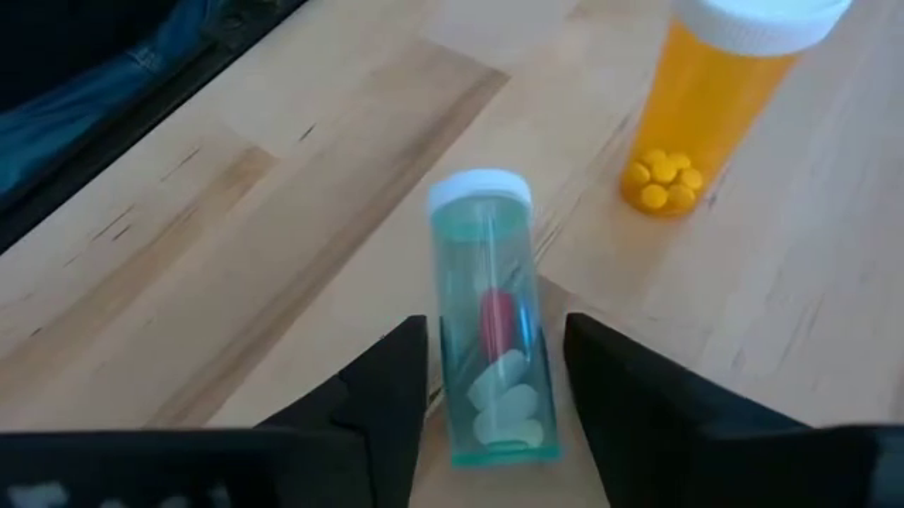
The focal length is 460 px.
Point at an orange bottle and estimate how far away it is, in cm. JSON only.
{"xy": [706, 105], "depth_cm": 8.9}
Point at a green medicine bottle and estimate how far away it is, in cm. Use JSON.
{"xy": [492, 339], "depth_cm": 9.5}
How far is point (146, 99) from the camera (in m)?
0.165
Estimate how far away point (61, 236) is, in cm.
14.1
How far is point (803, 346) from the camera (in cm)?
10.6
